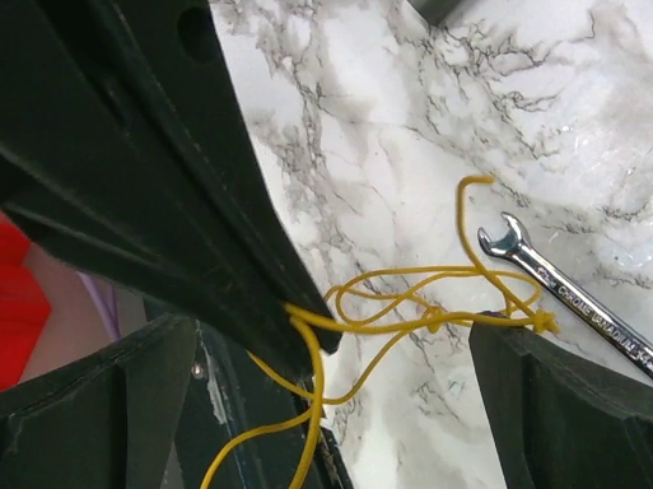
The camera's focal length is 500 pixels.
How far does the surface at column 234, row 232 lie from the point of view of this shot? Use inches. 4.2 in.
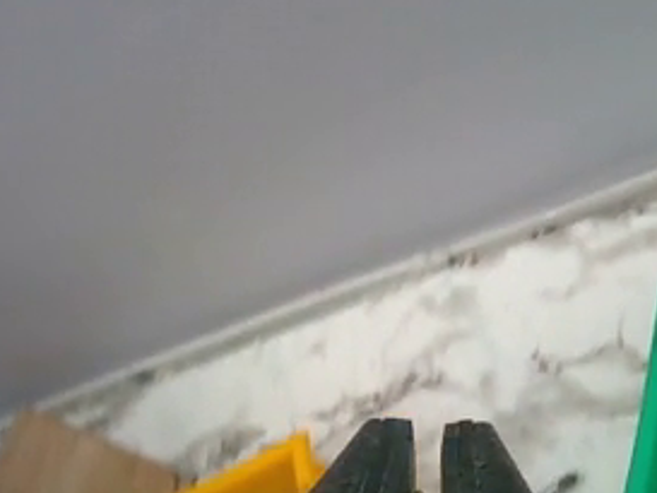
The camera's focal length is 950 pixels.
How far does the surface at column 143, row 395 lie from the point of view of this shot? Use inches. 29.5 in.
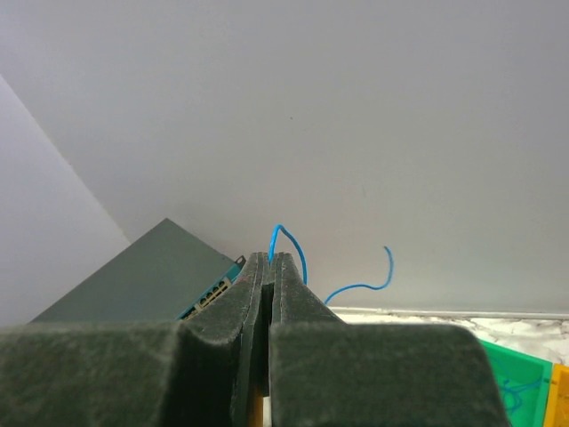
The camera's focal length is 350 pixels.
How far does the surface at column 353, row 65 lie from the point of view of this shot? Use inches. 20.5 in.
